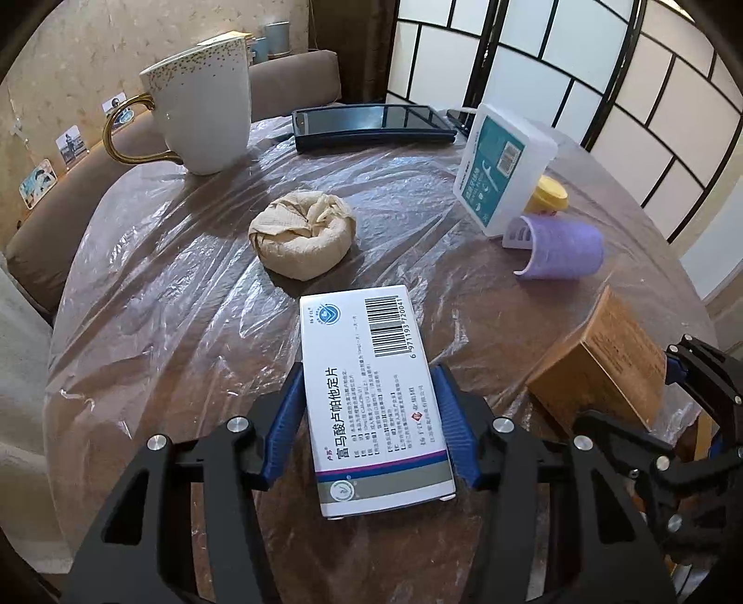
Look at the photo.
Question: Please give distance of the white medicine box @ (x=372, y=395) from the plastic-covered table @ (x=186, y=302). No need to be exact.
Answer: Around 11 cm.

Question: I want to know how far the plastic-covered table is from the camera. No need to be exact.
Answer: Its depth is about 14 cm.

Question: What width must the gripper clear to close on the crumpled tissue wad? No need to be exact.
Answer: 5 cm

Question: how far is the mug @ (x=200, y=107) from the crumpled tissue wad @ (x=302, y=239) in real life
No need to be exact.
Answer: About 14 cm, straight-line.

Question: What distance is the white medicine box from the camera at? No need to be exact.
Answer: Its depth is about 10 cm.

